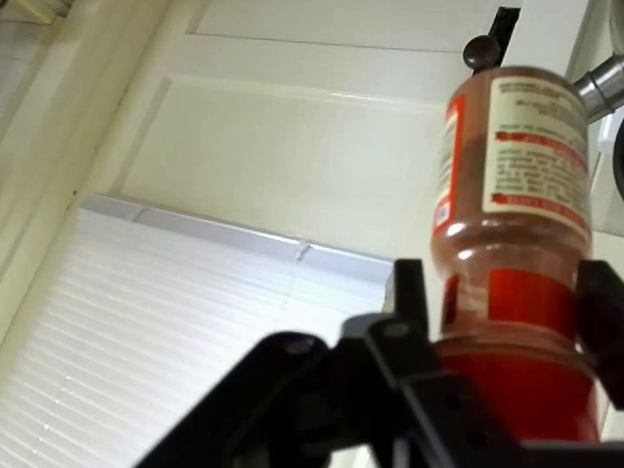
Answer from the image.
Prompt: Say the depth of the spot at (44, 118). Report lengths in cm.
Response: About 132.4 cm

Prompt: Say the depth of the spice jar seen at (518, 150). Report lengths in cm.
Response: About 16.2 cm

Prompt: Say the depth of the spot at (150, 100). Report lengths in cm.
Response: About 140.6 cm

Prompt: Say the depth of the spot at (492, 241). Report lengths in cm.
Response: About 15.2 cm

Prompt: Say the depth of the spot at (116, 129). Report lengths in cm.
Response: About 142.5 cm

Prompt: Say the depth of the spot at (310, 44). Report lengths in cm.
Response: About 122.2 cm

